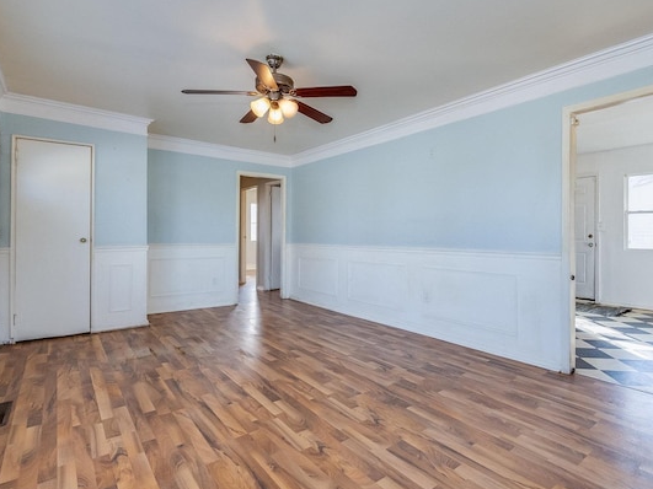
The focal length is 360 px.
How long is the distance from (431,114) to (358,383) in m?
2.87

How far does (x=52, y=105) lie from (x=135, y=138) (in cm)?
80

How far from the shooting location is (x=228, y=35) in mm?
2477

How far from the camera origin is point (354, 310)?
5011mm

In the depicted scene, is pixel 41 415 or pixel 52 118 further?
pixel 52 118

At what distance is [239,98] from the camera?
11.9 ft

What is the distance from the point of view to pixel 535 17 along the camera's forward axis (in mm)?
2176

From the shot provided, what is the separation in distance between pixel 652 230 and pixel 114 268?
24.1 ft

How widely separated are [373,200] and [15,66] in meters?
3.67

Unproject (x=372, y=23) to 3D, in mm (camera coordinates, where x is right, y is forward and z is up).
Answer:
(302, 2315, 1441)

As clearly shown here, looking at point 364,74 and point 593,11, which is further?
point 364,74

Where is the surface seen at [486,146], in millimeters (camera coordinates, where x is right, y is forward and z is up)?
(1555, 3385, 947)

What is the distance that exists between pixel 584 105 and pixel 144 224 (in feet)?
15.4

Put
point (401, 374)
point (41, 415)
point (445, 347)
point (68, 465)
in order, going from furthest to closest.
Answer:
point (445, 347), point (401, 374), point (41, 415), point (68, 465)

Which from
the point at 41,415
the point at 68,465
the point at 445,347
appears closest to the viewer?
the point at 68,465

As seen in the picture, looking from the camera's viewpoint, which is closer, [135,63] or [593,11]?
[593,11]

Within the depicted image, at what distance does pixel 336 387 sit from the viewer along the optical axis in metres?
2.66

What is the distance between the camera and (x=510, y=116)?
3179 mm

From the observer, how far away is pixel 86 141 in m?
4.16

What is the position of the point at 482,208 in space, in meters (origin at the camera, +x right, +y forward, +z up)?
(1.53, 3.43, 0.36)

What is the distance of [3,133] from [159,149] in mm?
1664

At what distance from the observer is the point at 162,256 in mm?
5254

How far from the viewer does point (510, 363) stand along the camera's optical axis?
309 cm
